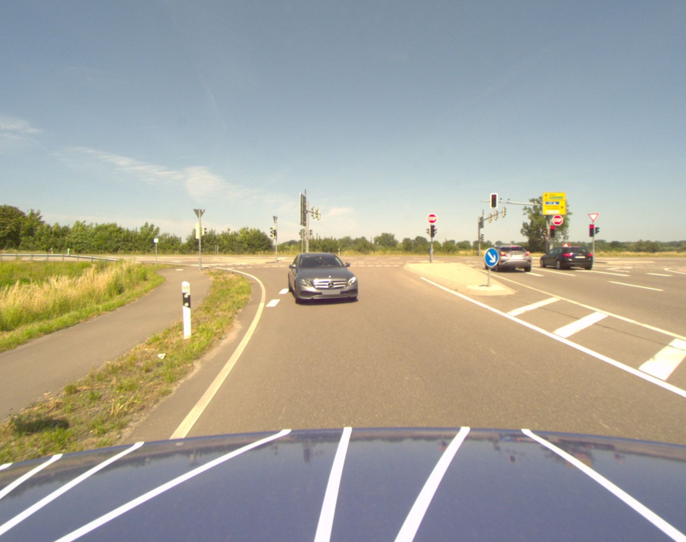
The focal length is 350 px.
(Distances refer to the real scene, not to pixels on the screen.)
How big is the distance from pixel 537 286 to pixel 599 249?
175 ft

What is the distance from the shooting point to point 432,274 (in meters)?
18.4

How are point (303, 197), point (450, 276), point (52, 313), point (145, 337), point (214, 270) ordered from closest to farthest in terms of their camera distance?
point (145, 337)
point (52, 313)
point (450, 276)
point (214, 270)
point (303, 197)

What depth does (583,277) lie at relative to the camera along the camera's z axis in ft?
53.1

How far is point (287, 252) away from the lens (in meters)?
58.7

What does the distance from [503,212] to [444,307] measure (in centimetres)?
3917

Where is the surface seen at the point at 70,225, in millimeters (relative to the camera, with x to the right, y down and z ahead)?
(-50476, -8626, 64817)

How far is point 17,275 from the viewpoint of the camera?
3280 cm

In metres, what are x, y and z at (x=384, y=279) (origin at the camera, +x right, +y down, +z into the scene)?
(2.16, 0.40, 17.80)

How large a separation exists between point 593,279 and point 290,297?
13.4 meters

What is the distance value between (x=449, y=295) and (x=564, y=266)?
1214 cm

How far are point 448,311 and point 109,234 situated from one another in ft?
229

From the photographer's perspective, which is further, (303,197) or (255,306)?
(303,197)

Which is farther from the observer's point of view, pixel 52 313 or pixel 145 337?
pixel 52 313

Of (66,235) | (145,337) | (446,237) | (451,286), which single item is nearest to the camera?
(145,337)

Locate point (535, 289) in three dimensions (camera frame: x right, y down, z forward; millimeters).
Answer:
(6940, 652, 12412)

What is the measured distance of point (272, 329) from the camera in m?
7.66

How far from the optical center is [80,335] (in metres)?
8.46

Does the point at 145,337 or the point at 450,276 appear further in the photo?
the point at 450,276

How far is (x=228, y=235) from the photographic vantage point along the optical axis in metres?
60.4

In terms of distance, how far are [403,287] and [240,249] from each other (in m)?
48.5

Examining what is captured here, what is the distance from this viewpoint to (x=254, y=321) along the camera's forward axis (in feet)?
28.0

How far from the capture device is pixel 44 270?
32513mm
